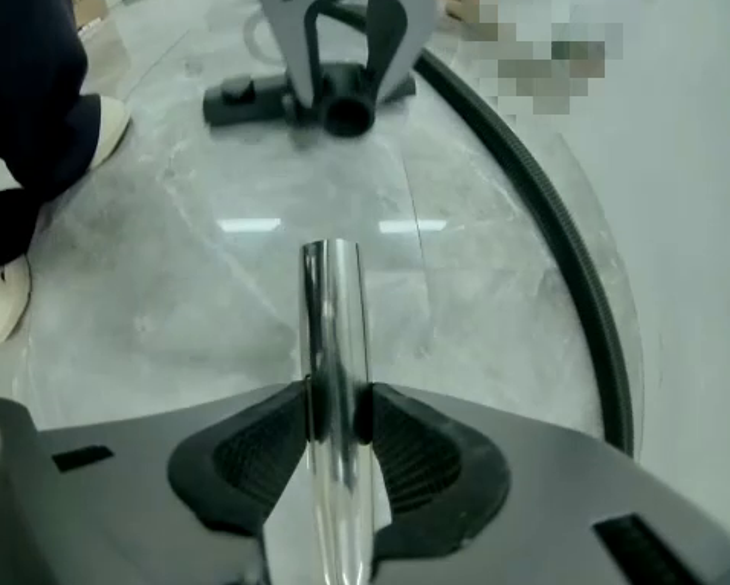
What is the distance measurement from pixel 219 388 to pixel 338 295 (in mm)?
110

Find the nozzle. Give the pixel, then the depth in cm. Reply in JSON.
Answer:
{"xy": [246, 100], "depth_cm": 16.8}

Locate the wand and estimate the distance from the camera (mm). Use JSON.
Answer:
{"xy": [335, 318], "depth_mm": 107}

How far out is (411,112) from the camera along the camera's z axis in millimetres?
248

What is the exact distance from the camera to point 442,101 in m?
0.271

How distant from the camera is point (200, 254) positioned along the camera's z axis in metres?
0.151

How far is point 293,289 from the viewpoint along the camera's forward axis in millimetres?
162

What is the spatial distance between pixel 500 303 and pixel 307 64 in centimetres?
24.7

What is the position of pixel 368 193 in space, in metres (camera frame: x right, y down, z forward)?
(0.005, -0.090, 0.198)

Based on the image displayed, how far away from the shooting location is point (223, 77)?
20.4cm

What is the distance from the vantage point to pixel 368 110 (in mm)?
155

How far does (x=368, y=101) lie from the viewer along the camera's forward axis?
5.77 inches

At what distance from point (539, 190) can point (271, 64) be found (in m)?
0.403

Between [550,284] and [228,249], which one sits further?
[550,284]

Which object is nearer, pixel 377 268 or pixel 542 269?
pixel 377 268

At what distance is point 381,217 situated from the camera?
0.194 metres

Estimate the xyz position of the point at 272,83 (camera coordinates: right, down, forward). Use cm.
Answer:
(-9.0, -21.3, 16.8)

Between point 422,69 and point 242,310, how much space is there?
444 millimetres
